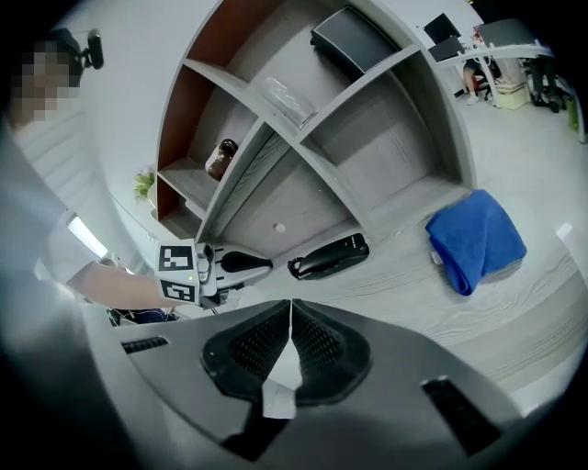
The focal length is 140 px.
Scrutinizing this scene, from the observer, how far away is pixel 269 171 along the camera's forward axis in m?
0.378

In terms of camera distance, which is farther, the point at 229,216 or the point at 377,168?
the point at 229,216

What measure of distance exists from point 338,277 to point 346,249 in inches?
3.18

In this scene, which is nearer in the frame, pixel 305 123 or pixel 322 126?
pixel 305 123

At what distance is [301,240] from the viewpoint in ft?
1.830

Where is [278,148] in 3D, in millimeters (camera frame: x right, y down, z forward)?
(-39, -215, 315)

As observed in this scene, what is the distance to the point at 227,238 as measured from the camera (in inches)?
26.24

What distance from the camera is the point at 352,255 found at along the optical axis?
0.278 m

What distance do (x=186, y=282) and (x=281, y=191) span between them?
350mm

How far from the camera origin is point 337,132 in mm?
275

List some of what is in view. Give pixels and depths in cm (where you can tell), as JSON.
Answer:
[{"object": "brown jar", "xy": [221, 159], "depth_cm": 28.6}, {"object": "black box", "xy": [354, 41]}]

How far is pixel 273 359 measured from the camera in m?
0.083

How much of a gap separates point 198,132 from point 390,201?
0.597 meters

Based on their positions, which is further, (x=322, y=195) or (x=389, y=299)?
(x=322, y=195)

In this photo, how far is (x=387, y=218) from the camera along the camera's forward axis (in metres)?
0.308

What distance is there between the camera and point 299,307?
0.095m

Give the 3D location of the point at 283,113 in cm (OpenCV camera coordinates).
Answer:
(-2.3, -25.4, 23.8)

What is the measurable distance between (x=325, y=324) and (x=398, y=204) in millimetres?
365
